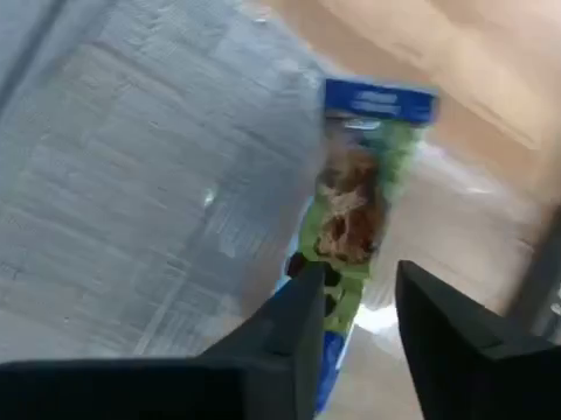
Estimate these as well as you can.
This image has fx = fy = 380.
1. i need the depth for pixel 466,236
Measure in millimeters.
180 mm
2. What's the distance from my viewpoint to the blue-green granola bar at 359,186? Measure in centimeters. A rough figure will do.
13 cm
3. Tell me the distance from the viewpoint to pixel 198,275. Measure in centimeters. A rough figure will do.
16 cm
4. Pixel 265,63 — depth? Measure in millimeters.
149 mm
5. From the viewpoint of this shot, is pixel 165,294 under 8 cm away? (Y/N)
N
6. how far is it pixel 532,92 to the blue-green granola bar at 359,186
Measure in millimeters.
124 mm
